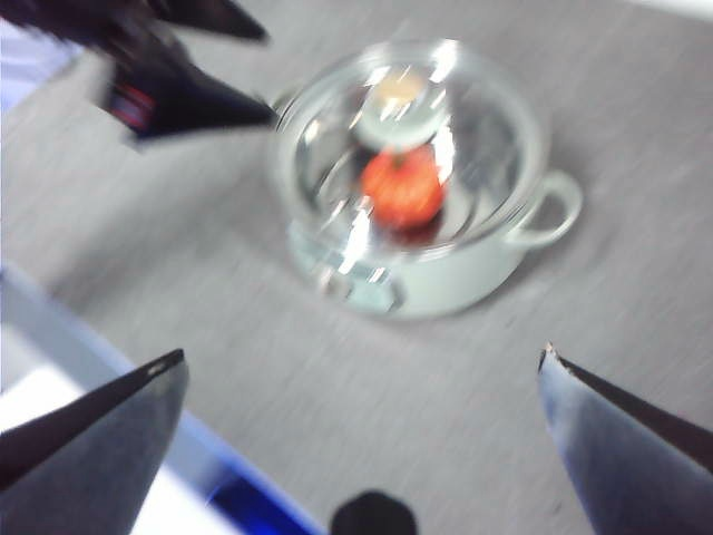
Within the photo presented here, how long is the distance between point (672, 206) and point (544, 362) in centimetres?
49.1

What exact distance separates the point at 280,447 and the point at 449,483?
153 millimetres

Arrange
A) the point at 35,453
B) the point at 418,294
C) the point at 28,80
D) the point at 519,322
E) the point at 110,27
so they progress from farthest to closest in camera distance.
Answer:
1. the point at 28,80
2. the point at 519,322
3. the point at 418,294
4. the point at 110,27
5. the point at 35,453

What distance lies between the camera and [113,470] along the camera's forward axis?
3.76 inches

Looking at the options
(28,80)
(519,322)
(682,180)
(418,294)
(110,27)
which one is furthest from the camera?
(28,80)

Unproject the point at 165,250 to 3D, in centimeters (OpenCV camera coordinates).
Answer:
(-23.2, -1.8, 58.5)

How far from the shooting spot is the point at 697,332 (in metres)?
0.462

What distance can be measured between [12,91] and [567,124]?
2.589ft

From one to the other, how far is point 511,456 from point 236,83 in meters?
0.594

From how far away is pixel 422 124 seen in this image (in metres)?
0.407

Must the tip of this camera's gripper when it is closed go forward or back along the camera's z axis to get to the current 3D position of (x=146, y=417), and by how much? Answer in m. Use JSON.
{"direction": "back", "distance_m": 0.028}

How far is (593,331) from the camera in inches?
18.69

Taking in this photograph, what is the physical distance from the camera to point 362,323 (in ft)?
1.667

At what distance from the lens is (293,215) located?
1.411ft

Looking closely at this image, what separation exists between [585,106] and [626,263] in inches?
8.45

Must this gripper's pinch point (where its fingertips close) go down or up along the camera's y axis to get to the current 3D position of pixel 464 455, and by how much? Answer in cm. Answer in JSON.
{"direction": "down", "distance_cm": 13.8}

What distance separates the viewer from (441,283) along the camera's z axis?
421 millimetres

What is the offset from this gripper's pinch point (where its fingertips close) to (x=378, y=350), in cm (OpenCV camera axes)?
(1.3, 5.7, 35.8)

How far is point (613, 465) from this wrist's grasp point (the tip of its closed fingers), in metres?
0.061

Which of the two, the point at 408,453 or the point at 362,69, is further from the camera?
the point at 362,69

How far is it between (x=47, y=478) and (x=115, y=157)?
2.221 feet

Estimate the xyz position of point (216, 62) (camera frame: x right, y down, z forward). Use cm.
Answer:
(-21.8, -29.8, 74.0)

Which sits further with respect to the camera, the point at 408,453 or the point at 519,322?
the point at 519,322

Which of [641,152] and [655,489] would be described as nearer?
[655,489]

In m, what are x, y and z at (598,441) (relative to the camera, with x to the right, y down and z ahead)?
(0.048, 0.036, 0.105)

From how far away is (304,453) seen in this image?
454mm

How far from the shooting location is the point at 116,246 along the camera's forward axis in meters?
0.595
